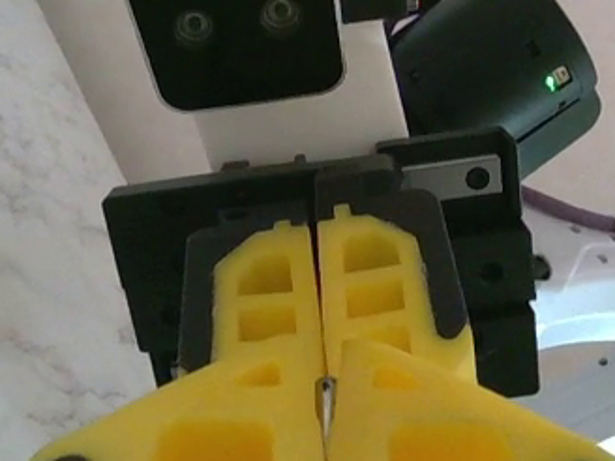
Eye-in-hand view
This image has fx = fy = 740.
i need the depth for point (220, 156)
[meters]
0.188 m.
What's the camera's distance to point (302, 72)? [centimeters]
15.7 cm.
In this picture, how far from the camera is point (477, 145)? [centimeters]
18.2 cm.
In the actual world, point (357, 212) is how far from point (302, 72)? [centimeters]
3.3 cm.
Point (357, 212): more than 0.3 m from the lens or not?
No.
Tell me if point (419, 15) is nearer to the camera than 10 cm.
No.
